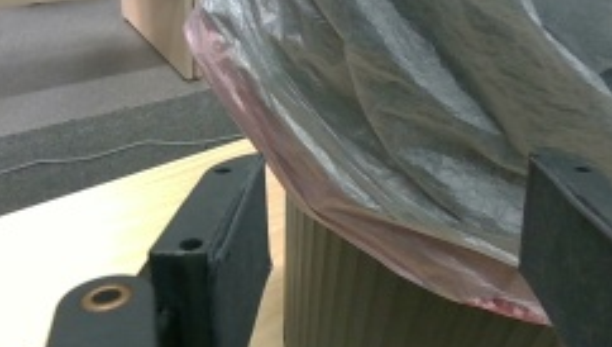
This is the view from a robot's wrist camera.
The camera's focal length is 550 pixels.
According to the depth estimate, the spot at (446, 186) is 156mm from the camera.
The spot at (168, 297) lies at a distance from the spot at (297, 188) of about 104mm.
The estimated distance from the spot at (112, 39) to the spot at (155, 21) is 220mm.
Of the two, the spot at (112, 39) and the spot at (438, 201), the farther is the spot at (112, 39).
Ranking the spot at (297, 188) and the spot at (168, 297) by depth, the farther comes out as the spot at (297, 188).
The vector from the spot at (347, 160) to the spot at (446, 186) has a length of 30mm.
